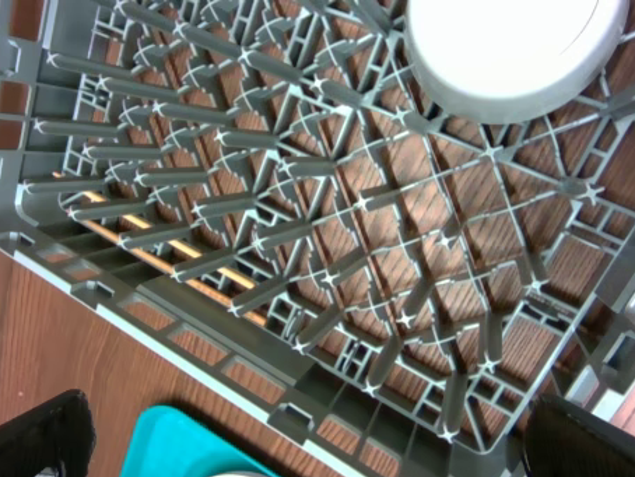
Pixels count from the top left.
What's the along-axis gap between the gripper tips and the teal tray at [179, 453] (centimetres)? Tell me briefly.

The teal tray: 27.5 cm.

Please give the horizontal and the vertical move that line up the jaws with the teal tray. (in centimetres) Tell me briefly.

Adjust 13.8 cm left and 32.6 cm down.

